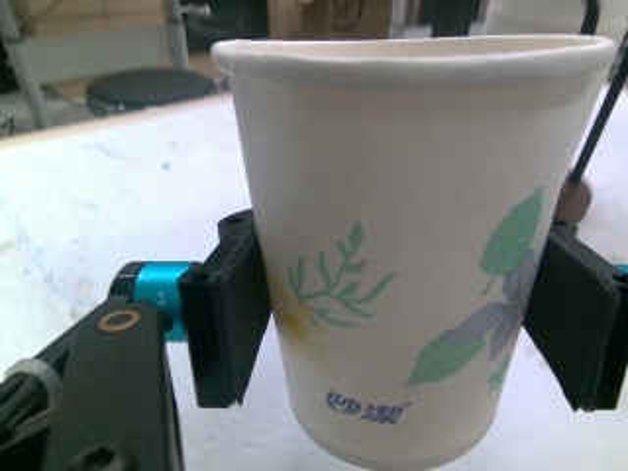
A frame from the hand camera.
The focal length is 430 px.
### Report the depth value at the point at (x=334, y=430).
The estimated depth of the point at (x=334, y=430) from the camera is 8.7 centimetres.

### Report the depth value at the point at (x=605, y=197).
The estimated depth of the point at (x=605, y=197) from the camera is 27.3 centimetres.

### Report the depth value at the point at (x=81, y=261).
The estimated depth of the point at (x=81, y=261) from the camera is 21.5 centimetres.

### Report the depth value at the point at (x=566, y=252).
The estimated depth of the point at (x=566, y=252) from the camera is 7.5 centimetres.

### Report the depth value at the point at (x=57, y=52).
The estimated depth of the point at (x=57, y=52) from the camera is 159.7 centimetres.

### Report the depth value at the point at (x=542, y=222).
The estimated depth of the point at (x=542, y=222) from the camera is 6.7 centimetres.

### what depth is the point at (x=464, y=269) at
Seen from the camera, the point at (x=464, y=269) lies at a depth of 6.5 centimetres.

